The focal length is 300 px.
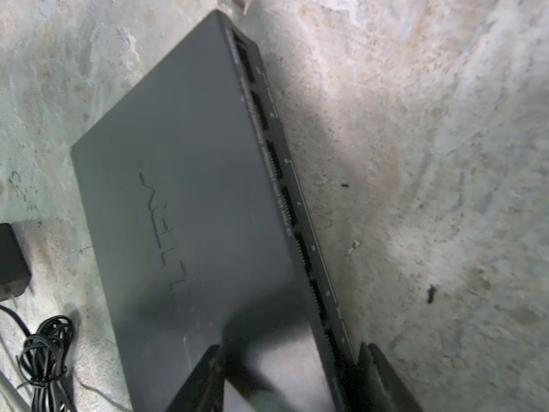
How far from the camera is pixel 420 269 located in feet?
0.298

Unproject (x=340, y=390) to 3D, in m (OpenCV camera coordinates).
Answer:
(0.018, 0.045, 0.079)

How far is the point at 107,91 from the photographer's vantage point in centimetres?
16.6

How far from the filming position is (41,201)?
21.6cm

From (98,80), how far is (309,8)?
13.1 centimetres

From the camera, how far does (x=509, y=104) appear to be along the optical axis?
7.5 cm

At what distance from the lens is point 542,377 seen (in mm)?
77

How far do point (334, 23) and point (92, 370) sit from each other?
22.8 cm

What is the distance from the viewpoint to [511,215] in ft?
0.254

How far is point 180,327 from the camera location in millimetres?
106

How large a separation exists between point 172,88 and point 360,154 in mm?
66

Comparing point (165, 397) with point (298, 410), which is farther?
point (165, 397)

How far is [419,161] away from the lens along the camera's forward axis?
0.289ft

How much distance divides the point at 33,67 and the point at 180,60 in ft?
0.580

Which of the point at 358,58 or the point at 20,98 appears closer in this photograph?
the point at 358,58

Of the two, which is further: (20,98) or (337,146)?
(20,98)

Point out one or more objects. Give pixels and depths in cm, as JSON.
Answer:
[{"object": "black switch", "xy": [185, 206], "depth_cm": 10.1}]

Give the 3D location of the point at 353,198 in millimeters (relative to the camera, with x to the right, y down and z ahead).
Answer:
(28, -3, 100)
